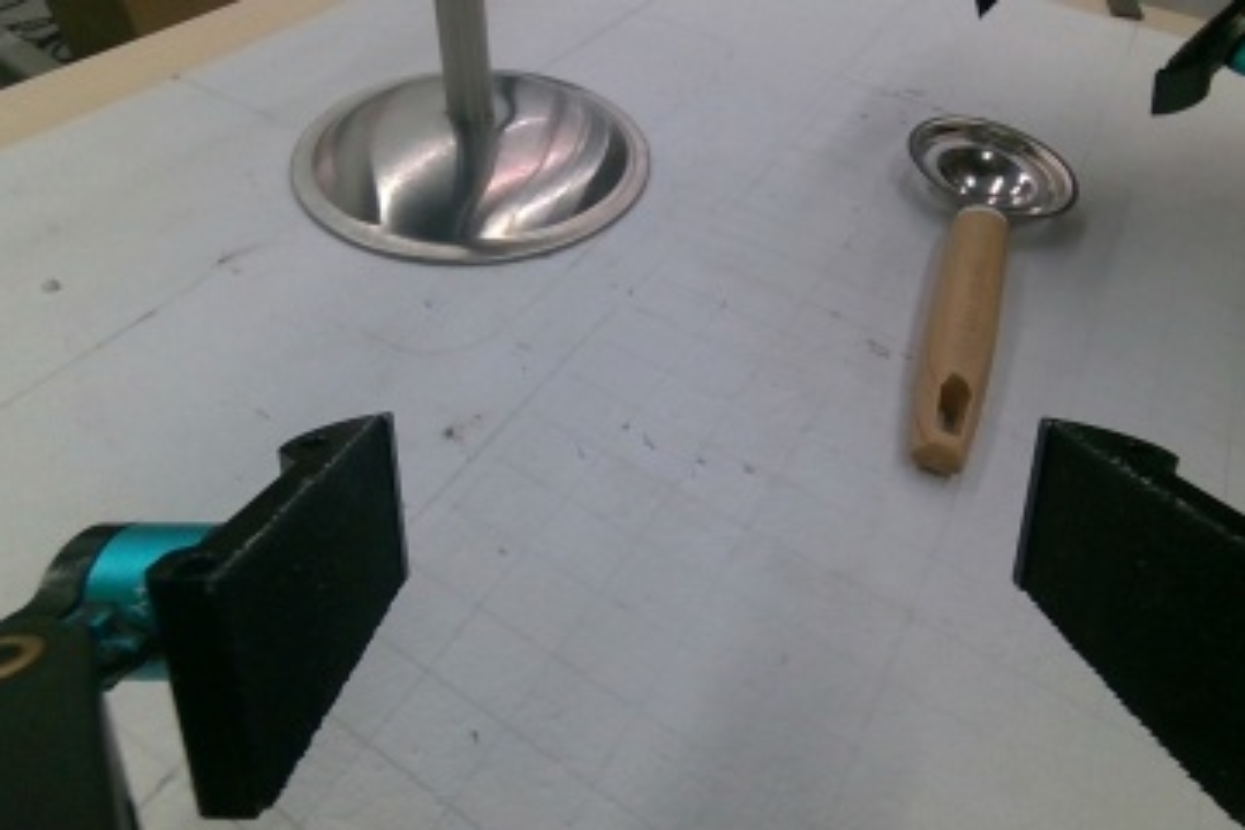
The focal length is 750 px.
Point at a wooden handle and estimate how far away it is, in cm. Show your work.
Location: (956, 364)
Edge pixels: (927, 333), (995, 347)
Apparent size = √((995 - 927)² + (347 - 333)²) = 69 px
Real size ≈ 2.3 cm
Distance = focal length · real size / apparent size = 750 · 2.3 / 69 = 25.0 cm
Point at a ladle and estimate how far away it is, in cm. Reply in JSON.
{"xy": [990, 164], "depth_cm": 33.4}
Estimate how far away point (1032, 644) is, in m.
0.195
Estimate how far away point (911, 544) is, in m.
0.212
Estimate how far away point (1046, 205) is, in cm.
31.6
